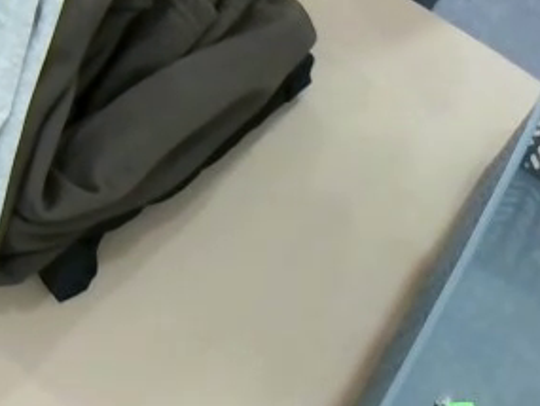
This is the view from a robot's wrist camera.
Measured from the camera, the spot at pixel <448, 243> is 46.1 centimeters away.
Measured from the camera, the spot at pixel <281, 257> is 45.7 centimeters away.
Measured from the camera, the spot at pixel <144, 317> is 42.8 centimeters away.
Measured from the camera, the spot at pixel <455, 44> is 55.4 centimeters away.
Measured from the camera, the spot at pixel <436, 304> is 32.3 centimeters away.
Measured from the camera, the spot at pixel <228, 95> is 38.5 centimeters away.
